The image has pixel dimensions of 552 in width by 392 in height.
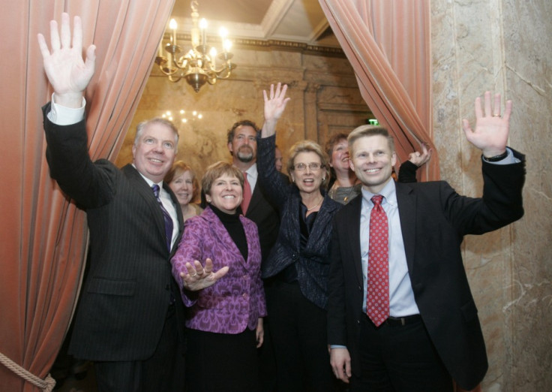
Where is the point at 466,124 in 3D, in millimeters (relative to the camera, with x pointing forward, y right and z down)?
(1710, 826, -310)

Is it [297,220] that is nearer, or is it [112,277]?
[112,277]

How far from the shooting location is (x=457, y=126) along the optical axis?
2.42 meters

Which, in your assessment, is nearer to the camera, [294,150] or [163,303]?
[163,303]

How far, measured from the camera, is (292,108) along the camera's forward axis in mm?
6355

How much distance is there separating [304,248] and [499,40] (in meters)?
1.78

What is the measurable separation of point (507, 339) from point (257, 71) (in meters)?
5.04

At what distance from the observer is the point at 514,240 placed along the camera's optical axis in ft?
8.01

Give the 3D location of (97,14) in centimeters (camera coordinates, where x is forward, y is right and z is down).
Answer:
(195, -88, -89)

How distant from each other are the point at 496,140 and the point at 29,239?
205 cm

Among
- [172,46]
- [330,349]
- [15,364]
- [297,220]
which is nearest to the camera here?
[15,364]

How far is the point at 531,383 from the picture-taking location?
8.06 ft

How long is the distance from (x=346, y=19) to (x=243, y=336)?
1.94 metres

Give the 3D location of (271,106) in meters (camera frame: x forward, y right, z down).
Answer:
(2.51, -0.03, -0.57)

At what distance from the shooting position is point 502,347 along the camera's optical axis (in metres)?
2.42

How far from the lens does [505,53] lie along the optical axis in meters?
2.45

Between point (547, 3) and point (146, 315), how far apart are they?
130 inches

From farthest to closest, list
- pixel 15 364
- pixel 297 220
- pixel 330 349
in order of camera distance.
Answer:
pixel 297 220, pixel 330 349, pixel 15 364

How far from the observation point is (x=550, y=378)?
255 cm

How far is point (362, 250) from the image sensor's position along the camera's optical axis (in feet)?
6.38

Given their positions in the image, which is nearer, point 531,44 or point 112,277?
point 112,277

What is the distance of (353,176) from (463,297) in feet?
4.73

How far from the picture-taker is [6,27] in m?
1.79
